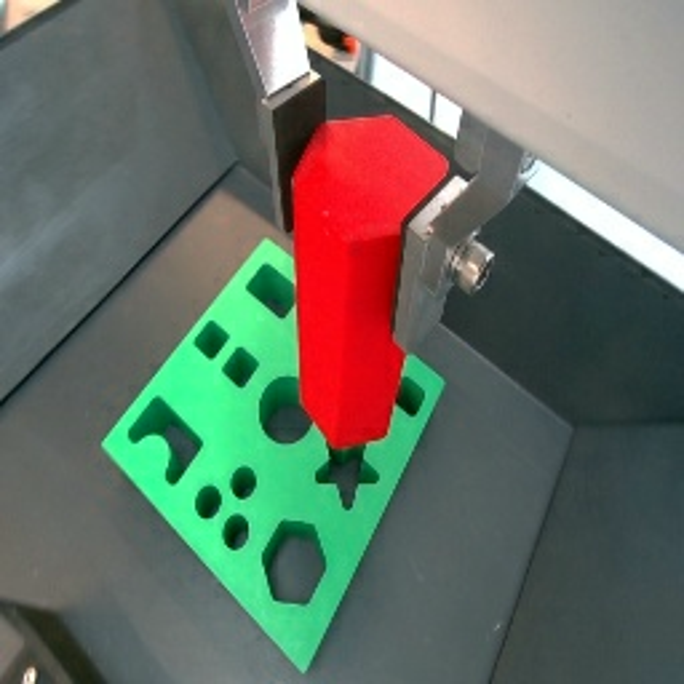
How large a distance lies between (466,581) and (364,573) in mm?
95

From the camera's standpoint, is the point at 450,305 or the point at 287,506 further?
the point at 450,305

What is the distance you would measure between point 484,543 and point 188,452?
0.299 metres

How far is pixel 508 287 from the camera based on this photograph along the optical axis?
0.428m

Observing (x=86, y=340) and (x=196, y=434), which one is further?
(x=86, y=340)

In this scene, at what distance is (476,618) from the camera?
374 mm

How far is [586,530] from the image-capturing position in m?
0.375

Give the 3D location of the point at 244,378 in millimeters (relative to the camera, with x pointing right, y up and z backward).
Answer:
(-96, -29, -444)

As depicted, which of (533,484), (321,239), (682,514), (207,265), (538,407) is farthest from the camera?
(207,265)

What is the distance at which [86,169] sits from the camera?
1.547 ft

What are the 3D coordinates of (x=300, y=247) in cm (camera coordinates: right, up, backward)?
(-1.1, 2.4, -14.2)

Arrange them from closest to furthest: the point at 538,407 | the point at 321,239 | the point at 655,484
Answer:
1. the point at 321,239
2. the point at 655,484
3. the point at 538,407

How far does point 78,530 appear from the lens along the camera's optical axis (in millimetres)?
387

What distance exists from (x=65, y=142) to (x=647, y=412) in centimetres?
64.0

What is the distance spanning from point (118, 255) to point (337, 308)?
1.442 feet

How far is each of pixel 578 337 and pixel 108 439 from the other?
44.8cm

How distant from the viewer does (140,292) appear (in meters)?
0.492

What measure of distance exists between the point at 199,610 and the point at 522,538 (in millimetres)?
307

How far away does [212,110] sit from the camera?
1.829 ft

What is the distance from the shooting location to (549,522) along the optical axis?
0.403m

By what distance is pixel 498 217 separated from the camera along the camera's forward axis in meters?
0.402

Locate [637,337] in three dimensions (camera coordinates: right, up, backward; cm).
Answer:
(27.2, 0.3, -37.1)

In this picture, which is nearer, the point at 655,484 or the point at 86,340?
the point at 655,484
